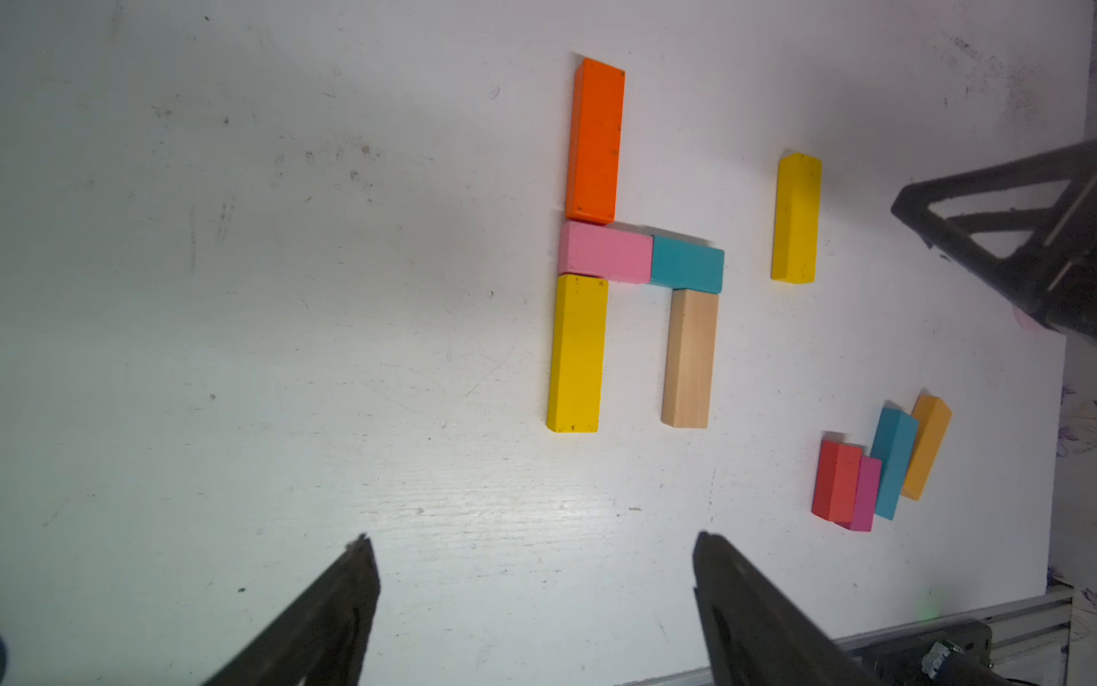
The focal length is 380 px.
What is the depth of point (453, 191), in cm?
21.8
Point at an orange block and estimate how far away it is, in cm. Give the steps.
Pixel: (600, 79)
Opposite edges: (570, 139), (619, 143)
Span in pixels = √((619 − 570)² + (143 − 139)²) = 49 px
Actual span ≈ 3.1 cm
Distance from the camera = focal length × actual span ÷ span in pixels = 380 × 3.1 ÷ 49 = 24.0 cm
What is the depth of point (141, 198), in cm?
17.4
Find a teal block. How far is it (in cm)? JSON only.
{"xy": [687, 265], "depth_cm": 25.6}
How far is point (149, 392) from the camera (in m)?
0.177
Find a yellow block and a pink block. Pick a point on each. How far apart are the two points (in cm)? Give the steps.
Yellow block: pixel (580, 291), depth ≈ 23.1 cm
Pink block: pixel (607, 253), depth ≈ 23.5 cm
Gap in the image plane ≈ 2.8 cm
Depth gap = 23.5 − 23.1 = 0.4 cm
Straight-line distance = √(gap in the image plane² + depth gap²) = √(2.8² + 0.4²) = 2.8 cm
